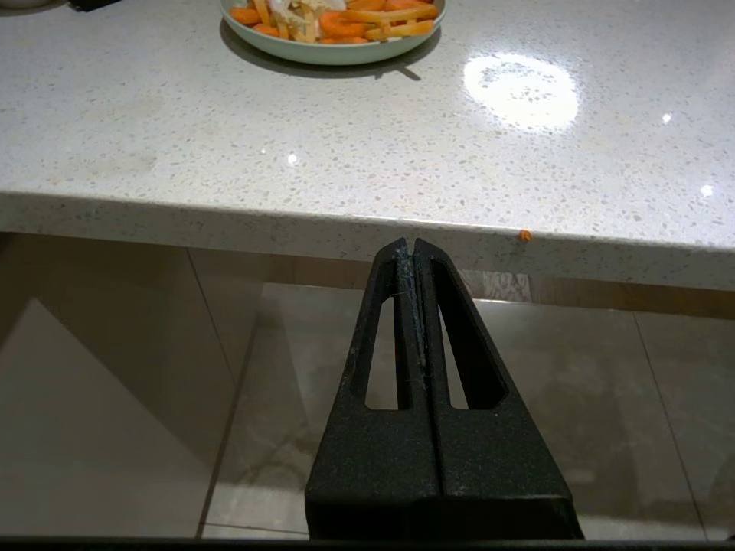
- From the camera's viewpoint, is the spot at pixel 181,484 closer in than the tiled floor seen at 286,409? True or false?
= True
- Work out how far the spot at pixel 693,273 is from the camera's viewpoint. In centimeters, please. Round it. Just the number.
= 30
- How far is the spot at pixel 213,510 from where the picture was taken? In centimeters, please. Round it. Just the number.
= 100
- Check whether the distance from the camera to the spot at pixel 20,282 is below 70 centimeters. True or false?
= True
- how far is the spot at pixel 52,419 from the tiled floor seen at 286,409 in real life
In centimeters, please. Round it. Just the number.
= 72
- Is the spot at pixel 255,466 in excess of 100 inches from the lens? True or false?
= False
